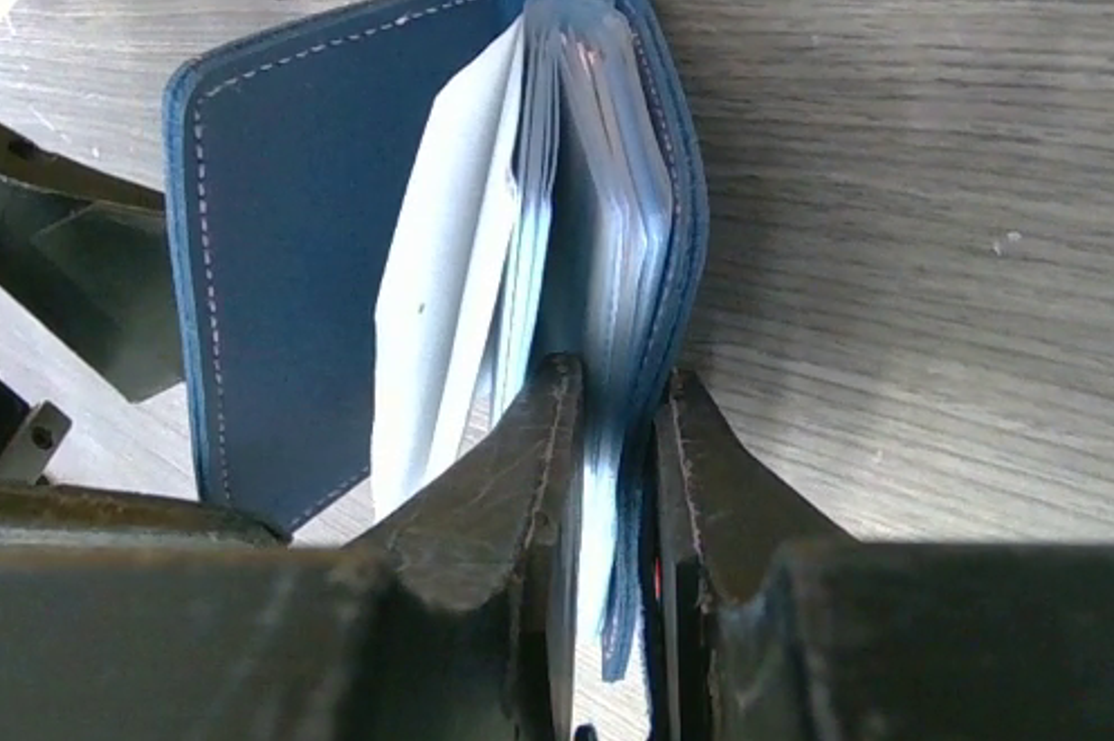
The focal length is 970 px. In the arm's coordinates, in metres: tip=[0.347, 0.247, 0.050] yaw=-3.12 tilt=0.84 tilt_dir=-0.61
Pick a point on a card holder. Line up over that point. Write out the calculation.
Card holder: pixel (304, 102)
Going straight down, the gripper lands at: (758, 302)
Gap right in the image ≈ -0.036 m
Gap up in the image ≈ 0.042 m
Image right, in the arm's axes = (cos(yaw), sin(yaw)) = (cos(-3.12), sin(-3.12)) = (-1.000, -0.022)
Image up, in the arm's axes = (-sin(yaw), cos(yaw)) = (0.022, -1.000)
Move = gap right × image right + gap up × image up = -0.036 × (-1.000, -0.022) + 0.042 × (0.022, -1.000) = (0.037, -0.041) m
Goal = tip + move = (0.347, 0.247) + (0.037, -0.041) = (0.384, 0.206) m
Distance to move = √(0.037² + (-0.041)²) = 0.055 m
Lined up before the move (within 0.02 m)? 0.055 ≥ 0.02, so no
